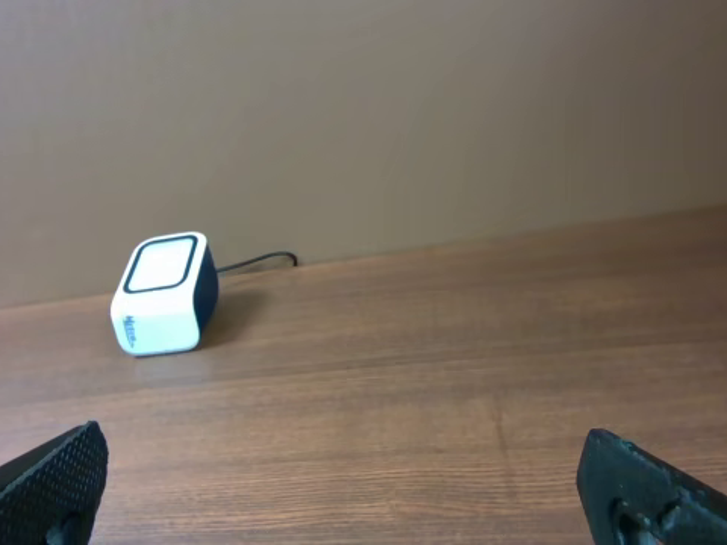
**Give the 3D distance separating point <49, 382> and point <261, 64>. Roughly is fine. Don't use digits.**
Four hundred six millimetres.

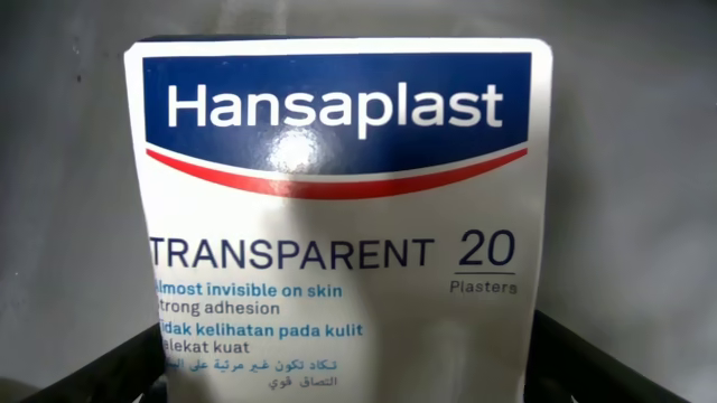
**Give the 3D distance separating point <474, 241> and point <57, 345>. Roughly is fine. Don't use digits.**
One hundred twenty millimetres.

